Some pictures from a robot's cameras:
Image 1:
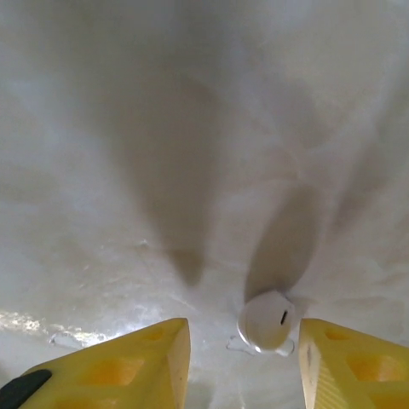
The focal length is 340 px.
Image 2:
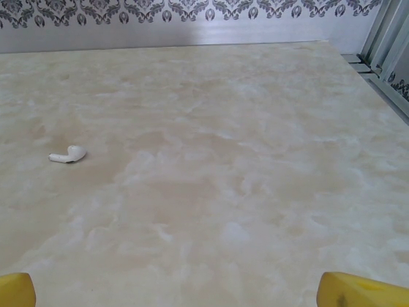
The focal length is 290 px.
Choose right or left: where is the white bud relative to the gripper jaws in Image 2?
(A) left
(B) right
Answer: (A)
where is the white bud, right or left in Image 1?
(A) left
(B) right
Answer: (B)
